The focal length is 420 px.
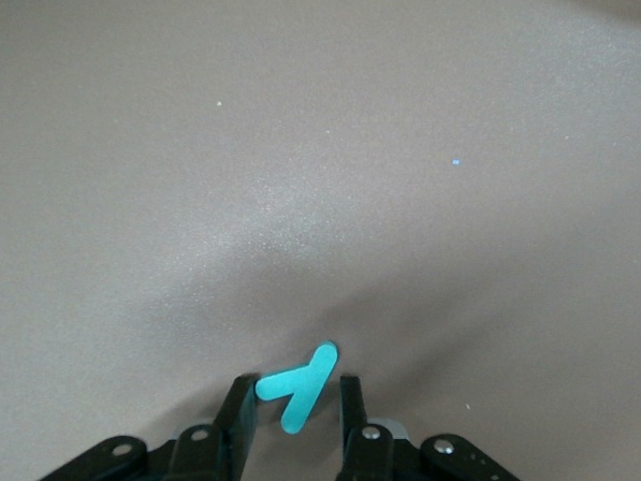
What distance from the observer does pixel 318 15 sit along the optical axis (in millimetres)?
171

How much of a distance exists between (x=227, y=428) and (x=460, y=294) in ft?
0.33

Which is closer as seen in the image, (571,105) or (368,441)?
(368,441)

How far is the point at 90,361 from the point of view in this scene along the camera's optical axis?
0.520 ft

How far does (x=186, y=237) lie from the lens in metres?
0.16

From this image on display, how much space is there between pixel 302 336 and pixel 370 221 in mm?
52

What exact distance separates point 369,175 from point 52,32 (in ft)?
0.46

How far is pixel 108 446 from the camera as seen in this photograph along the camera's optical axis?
108mm

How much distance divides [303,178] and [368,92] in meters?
0.04

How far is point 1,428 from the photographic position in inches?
6.13

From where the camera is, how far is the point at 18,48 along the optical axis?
0.17 metres

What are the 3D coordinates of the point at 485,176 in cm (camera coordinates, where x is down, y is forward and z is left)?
(-2.6, 16.8, -6.7)

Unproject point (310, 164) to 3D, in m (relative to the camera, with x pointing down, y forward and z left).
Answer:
(-0.030, 0.167, 0.004)

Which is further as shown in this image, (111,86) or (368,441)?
(111,86)

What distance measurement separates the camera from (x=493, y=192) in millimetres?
168

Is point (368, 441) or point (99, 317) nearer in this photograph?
point (368, 441)

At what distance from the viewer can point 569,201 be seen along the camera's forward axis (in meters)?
0.17

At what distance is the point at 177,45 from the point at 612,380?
221 mm

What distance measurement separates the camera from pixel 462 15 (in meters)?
0.17

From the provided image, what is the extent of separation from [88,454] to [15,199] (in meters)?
0.11

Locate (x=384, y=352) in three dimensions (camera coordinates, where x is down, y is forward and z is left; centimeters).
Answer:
(4.4, 16.2, -2.5)
